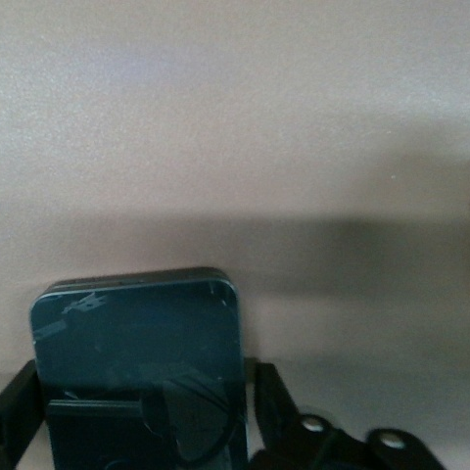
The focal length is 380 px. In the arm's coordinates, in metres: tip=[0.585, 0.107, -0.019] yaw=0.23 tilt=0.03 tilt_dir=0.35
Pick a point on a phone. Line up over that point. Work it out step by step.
Phone: pixel (139, 352)
Going straight down, the gripper lands at: (154, 374)
Gap right in the picture ~ -0.004 m
Gap up in the picture ~ 0.022 m
Picture right, in the arm's axes = (cos(yaw), sin(yaw)) = (cos(0.23), sin(0.23)) = (0.974, 0.228)
Picture up, in the arm's axes = (-sin(yaw), cos(yaw)) = (-0.228, 0.974)
Move = gap right * picture right + gap up * picture up = -0.004 * (0.974, 0.228) + 0.022 * (-0.228, 0.974) = (-0.009, 0.021) m
Goal = tip + move = (0.585, 0.107) + (-0.009, 0.021) = (0.576, 0.128) m
Distance to move = sqrt((-0.009)**2 + 0.021**2) = 0.023 m
Lined up to begin with (within 0.02 m)? 0.023 >= 0.02, so no
